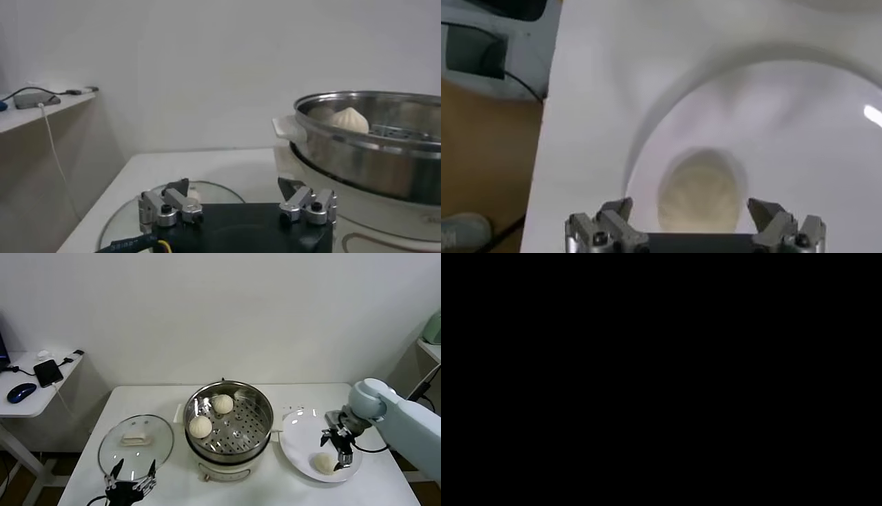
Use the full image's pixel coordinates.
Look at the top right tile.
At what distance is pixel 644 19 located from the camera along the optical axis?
1.046 ft

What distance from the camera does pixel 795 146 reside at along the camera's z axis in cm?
30.1

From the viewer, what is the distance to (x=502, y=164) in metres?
1.105

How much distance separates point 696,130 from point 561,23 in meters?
0.180

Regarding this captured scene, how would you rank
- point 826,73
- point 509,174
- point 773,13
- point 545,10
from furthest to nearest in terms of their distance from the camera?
1. point 509,174
2. point 545,10
3. point 773,13
4. point 826,73

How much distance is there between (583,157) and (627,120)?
0.060 m

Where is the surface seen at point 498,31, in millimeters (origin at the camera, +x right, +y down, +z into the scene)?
(-430, -253, 834)

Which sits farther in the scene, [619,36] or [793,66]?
[619,36]

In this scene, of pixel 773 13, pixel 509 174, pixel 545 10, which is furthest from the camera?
pixel 509 174

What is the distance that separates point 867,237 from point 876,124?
0.116m

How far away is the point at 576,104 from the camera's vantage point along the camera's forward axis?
322mm

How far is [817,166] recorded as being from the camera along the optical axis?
30.0 centimetres

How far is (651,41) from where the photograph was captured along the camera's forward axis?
0.318 metres

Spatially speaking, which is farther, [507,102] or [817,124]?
[507,102]

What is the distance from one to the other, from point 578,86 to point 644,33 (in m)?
0.087

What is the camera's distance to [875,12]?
30.4cm

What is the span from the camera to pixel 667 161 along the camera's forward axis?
296 millimetres

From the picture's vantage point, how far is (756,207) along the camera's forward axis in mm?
204

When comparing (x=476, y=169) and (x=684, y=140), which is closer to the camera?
(x=684, y=140)

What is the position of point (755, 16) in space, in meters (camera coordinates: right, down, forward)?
(0.097, -0.114, 0.312)

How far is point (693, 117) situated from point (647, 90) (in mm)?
59

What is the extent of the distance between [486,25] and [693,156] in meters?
0.785

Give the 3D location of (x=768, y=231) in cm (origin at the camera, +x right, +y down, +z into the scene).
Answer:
(5.7, 5.5, 15.7)
